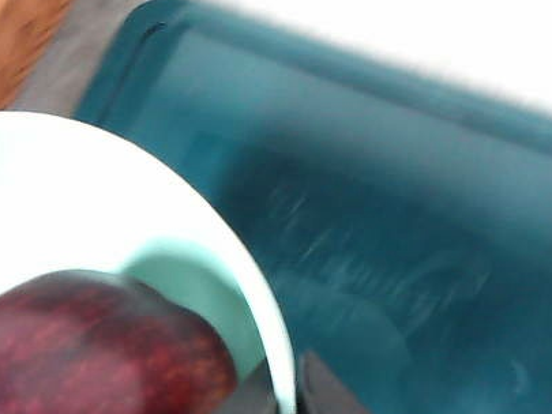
Q: Is the plum at (64, 398) nearer the camera than pixel (326, 172) is?
A: Yep
Q: How far from the camera would you say pixel (262, 266) is, in centimeters? Leave out the unit.
A: 23
Q: How much farther from the viewer is pixel (311, 345) than pixel (27, 350), in centimeters? Leave out the unit.
A: 10
Q: distance from camera to pixel (308, 211), in centimeters? Leave out the unit.
A: 23
